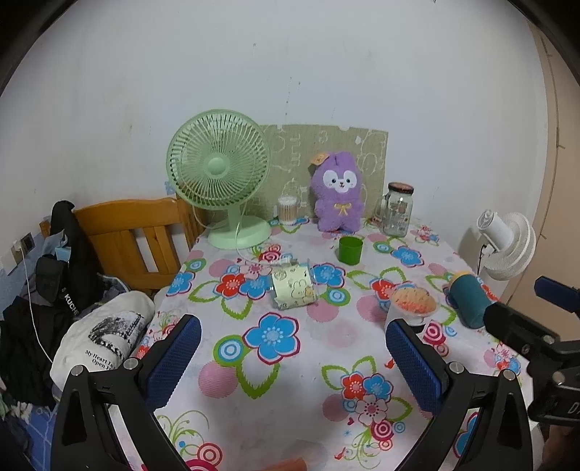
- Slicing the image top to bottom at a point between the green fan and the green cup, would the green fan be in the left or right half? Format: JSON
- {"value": "left"}
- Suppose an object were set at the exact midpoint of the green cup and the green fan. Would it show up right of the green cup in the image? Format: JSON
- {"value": "no"}
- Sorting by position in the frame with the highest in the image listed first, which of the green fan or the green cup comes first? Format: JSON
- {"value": "the green fan"}
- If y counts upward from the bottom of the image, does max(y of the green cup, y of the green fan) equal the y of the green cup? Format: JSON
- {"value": "no"}
